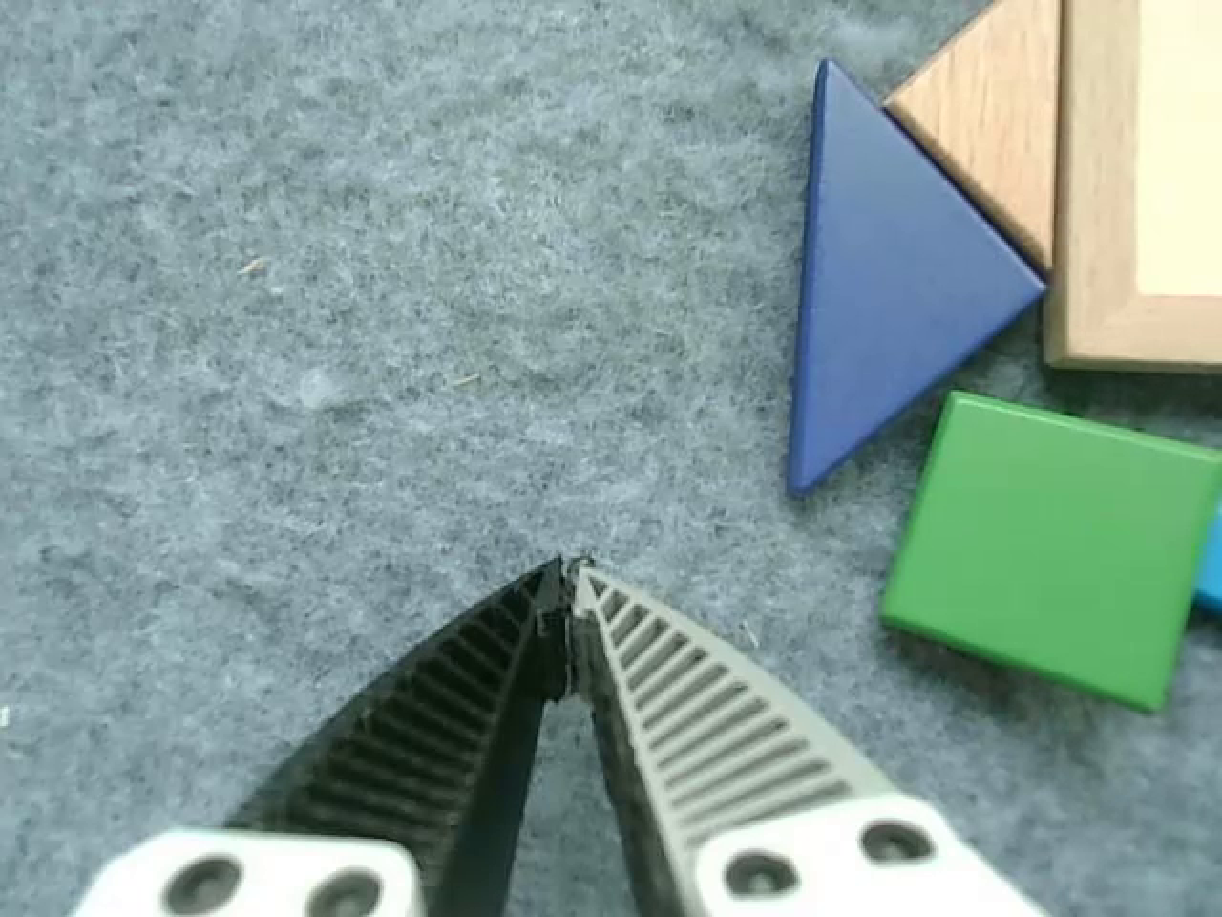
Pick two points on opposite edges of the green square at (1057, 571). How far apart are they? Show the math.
True span ≈ 3.4 cm
Edge pixels: (1027, 668), (1105, 424)
Apparent span = sqrt((1105 - 1027)^2 + (668 - 424)^2) = 256 px
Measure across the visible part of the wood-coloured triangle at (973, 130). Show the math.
True span ≈ 2.0 cm
Edge pixels: (907, 129), (1053, 133)
Apparent span = sqrt((1053 - 907)^2 + (133 - 129)^2) = 146 px
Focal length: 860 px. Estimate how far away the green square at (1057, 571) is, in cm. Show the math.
Distance from the camera = focal length * true span / apparent span = 860 * 3.4 / 256 = 11.4 cm
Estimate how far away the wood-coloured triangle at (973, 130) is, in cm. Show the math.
Distance from the camera = focal length * true span / apparent span = 860 * 2.0 / 146 = 11.8 cm
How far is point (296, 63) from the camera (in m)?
0.14
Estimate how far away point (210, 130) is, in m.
0.14
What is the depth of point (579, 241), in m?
0.14
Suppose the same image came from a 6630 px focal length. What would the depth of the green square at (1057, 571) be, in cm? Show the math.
Distance from the camera = focal length * true span / apparent span = 6630 * 3.4 / 256 = 88.1 cm
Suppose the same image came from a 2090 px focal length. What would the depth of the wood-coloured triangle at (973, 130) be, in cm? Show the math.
Distance from the camera = focal length * true span / apparent span = 2090 * 2.0 / 146 = 28.6 cm
